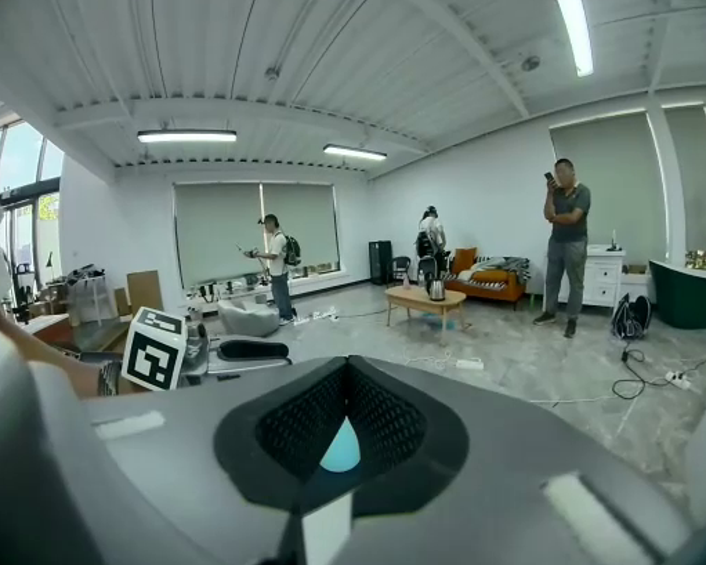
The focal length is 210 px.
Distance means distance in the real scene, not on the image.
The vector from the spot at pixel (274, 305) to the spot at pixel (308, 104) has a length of 3.44 metres.
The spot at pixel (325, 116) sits 2.22 metres from the camera.
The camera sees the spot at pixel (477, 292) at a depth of 2.83 metres.
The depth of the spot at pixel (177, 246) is 3.13 metres.
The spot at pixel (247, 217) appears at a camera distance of 3.80 metres.
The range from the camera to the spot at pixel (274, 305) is 3.97 metres.
